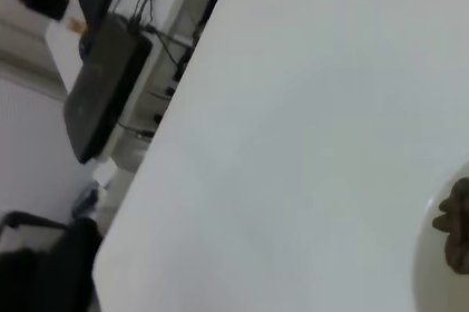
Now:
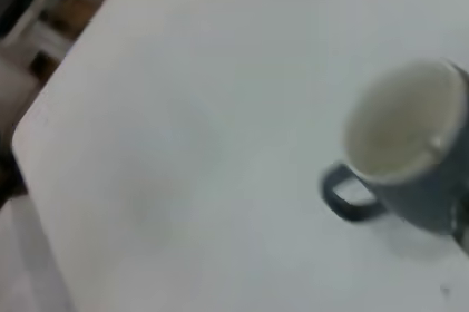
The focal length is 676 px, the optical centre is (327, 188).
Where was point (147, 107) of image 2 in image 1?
[208, 226]
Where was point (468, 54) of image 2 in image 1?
out of view
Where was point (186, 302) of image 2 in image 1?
out of view
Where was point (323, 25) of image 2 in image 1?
[388, 98]
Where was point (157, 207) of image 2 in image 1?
out of view
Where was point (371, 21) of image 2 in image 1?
[447, 84]
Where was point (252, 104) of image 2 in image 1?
[315, 212]
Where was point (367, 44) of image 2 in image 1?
[445, 115]
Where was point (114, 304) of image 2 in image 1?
out of view
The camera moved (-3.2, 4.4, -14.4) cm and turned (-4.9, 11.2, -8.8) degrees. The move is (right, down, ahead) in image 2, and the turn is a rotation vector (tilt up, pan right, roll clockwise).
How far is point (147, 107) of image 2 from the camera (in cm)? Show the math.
In image 1: (208, 226)
Lens distortion: small
Corrected for the turn = (208, 226) rotated by (4.9, -11.2, 8.8) degrees = (65, 138)
Parallax in x = 65 - 147 = -82 px
Pixels from centre = 65 - 327 = -262 px
Depth = (focal length * move right - pixels from centre * move ahead) / parallax = (676 * (-3.2) - (-262) * (-14.4)) / (-82) = (-2163.2 - 3772.8) / (-82) = -5936 / (-82) = 72.4 cm
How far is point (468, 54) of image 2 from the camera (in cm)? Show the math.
In image 1: out of view, so can't triangulate
Estimated depth ≈ 47.0 cm
